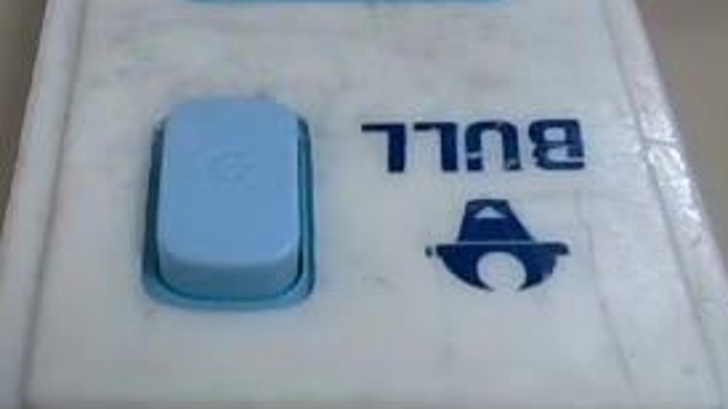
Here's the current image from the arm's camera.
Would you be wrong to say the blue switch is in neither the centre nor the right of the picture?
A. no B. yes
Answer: A. no
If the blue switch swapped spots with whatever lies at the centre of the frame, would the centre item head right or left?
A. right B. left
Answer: B. left
